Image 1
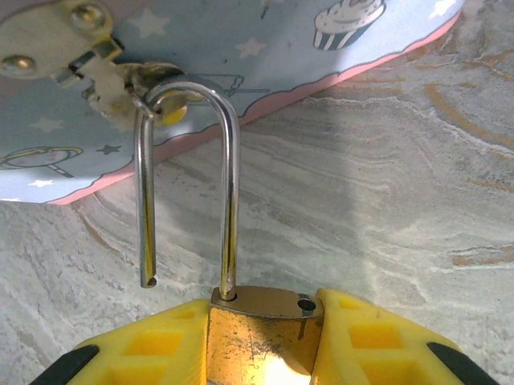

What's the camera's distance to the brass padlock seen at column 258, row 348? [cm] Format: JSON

{"answer_cm": 7.4}

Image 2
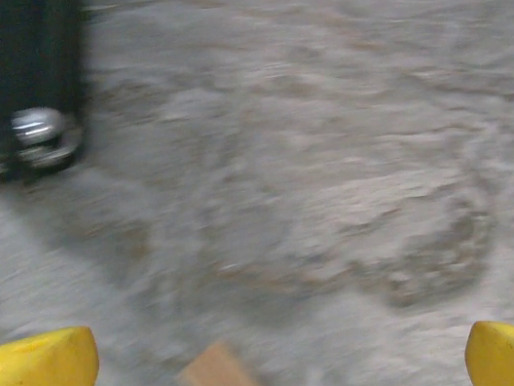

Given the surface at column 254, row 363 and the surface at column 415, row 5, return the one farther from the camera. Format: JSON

{"answer": "surface at column 415, row 5"}

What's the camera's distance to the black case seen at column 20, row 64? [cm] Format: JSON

{"answer_cm": 25.7}

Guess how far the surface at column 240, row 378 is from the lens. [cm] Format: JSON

{"answer_cm": 22.2}

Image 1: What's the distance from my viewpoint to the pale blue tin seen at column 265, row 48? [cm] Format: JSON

{"answer_cm": 7.3}

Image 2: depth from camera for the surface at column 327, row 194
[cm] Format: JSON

{"answer_cm": 28.5}

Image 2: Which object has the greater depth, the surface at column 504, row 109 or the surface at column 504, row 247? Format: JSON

{"answer": "surface at column 504, row 109"}

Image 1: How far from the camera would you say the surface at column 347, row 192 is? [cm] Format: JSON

{"answer_cm": 9.6}

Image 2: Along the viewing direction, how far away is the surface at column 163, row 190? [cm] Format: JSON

{"answer_cm": 29.0}

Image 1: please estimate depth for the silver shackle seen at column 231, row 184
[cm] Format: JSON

{"answer_cm": 7.4}

